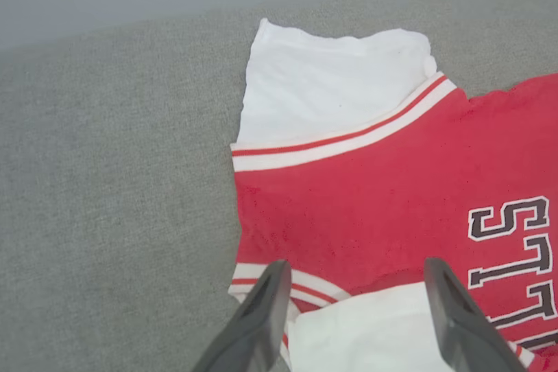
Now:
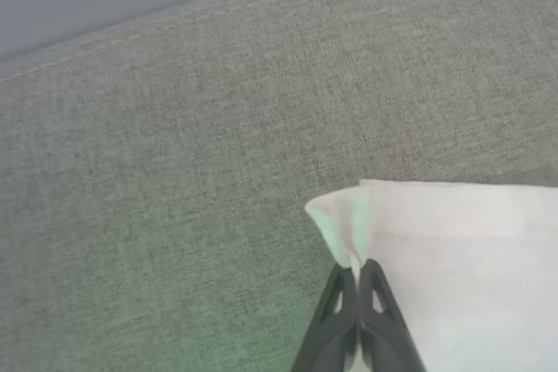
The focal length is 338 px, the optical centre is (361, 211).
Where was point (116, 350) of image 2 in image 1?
[184, 102]
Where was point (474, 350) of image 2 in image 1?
[350, 93]
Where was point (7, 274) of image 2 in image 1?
[133, 78]
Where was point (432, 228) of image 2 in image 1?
[326, 52]
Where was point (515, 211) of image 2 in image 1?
[363, 45]
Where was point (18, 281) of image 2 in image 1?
[138, 80]
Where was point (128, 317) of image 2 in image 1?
[190, 89]
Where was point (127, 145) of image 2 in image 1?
[191, 35]
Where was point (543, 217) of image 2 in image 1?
[375, 46]
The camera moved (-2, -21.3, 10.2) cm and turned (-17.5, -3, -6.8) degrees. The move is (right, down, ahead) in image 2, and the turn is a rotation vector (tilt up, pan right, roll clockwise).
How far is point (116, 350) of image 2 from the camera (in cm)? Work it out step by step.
In image 1: (184, 102)
Lens distortion: too large to triangulate
Depth: about 11.2 cm
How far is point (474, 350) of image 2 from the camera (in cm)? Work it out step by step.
In image 1: (350, 93)
Lens distortion: small
Without the rotation = (350, 93) rotated by (17.5, 3, 6.8) degrees = (391, -41)
Parallax in y = -41 - 350 = -391 px
Pixels from centre = -41 - 211 = -252 px
Depth = (focal length * move down - pixels from centre * move ahead) / parallax = (338 * (-21.3) - (-252) * 10.2) / (-391) = (-7199.4 - (-2570.4)) / (-391) = -4629 / (-391) = 11.8 cm
